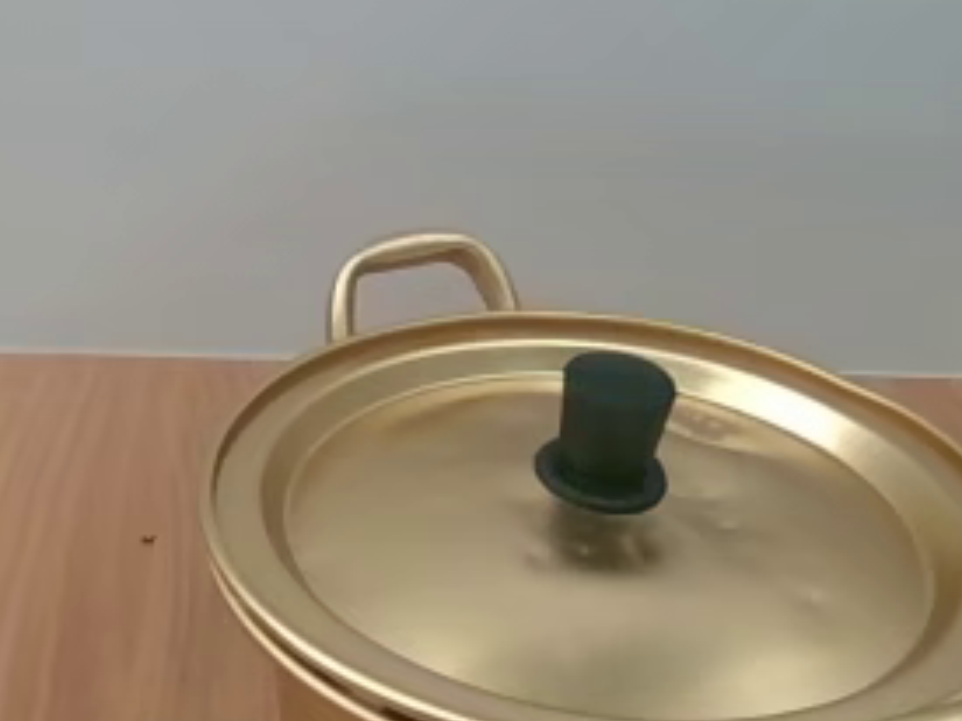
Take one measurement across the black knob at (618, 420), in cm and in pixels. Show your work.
Actual size: about 3.2 cm
Edges: (589, 509), (639, 359)
Size in the image = sqrt((639 - 589)^2 + (509 - 359)^2) = 158 px
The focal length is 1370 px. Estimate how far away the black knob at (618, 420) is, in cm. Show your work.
Depth = focal length * actual size / size in the image = 1370 * 3.2 / 158 = 27.7 cm
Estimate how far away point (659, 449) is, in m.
0.305
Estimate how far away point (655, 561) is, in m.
0.264
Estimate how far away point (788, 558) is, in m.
0.268
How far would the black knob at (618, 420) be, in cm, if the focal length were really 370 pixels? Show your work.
Depth = focal length * actual size / size in the image = 370 * 3.2 / 158 = 7.5 cm
